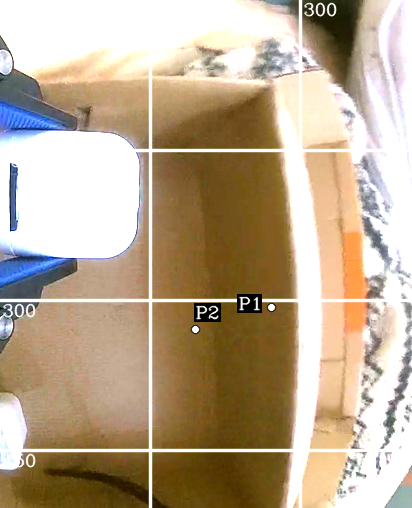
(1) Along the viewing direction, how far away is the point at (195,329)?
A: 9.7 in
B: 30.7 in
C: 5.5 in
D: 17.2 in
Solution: A
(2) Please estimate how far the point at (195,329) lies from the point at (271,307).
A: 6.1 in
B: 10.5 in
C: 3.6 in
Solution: C
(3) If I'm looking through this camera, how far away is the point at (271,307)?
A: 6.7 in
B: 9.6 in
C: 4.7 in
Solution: A
